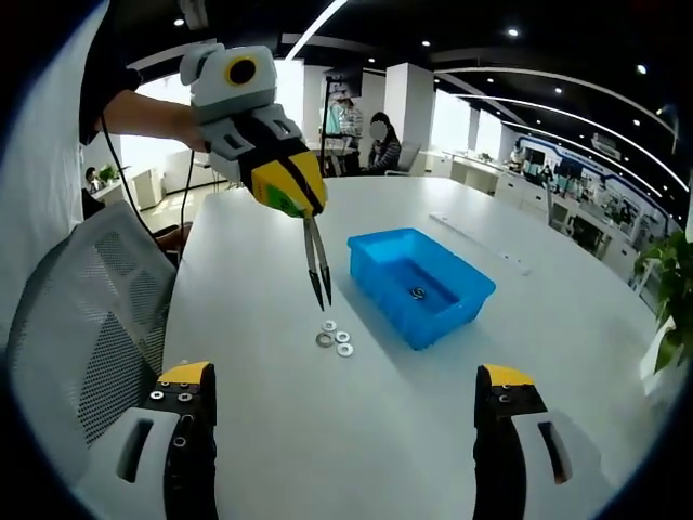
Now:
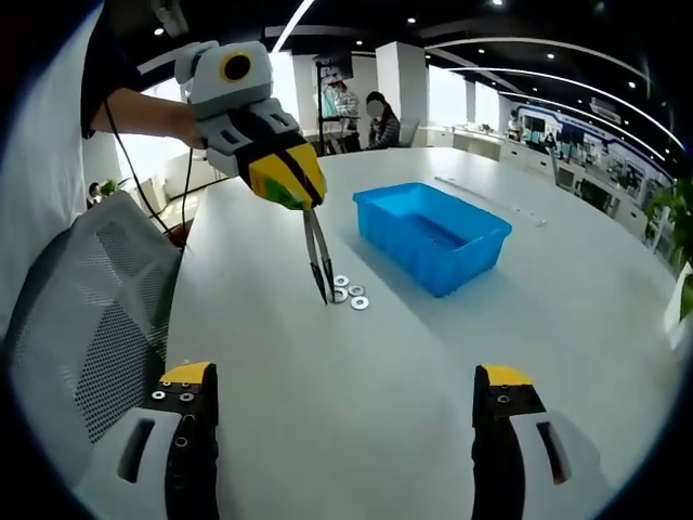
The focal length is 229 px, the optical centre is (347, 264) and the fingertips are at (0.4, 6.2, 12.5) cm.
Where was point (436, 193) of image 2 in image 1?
[428, 241]
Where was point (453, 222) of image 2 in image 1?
[440, 272]
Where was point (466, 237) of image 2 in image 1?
[450, 288]
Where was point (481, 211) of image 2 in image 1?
[467, 267]
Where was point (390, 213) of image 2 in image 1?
[380, 267]
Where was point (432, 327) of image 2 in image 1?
[410, 379]
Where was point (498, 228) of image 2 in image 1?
[482, 286]
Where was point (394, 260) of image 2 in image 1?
[381, 309]
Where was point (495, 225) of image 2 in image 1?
[479, 284]
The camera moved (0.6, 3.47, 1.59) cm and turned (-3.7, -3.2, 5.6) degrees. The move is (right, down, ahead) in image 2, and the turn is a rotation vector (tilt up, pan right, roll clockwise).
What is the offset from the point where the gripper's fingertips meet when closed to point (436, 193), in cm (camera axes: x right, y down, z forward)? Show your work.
Same point in image 1: (428, 241)
Lens distortion: too large to triangulate
Depth by eye ≈ 29.6 cm
Right of the camera ≈ 12.6 cm
Down from the camera ≈ -10.1 cm
Offset = (right, down, depth) - fingertips = (12.6, -10.1, 29.6) - (0.4, 6.2, 12.5) = (12.2, -16.3, 17.1) cm
Would the fingertips close on that exact spot? no
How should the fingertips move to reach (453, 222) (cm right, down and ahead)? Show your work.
Same point in image 1: (440, 272)
Lens distortion: too large to triangulate
Depth by eye ≈ 28.2 cm
Right of the camera ≈ 14.2 cm
Down from the camera ≈ -5.7 cm
Offset = (right, down, depth) - fingertips = (14.2, -5.7, 28.2) - (0.4, 6.2, 12.5) = (13.8, -11.9, 15.7) cm
Would the fingertips close on that exact spot? no
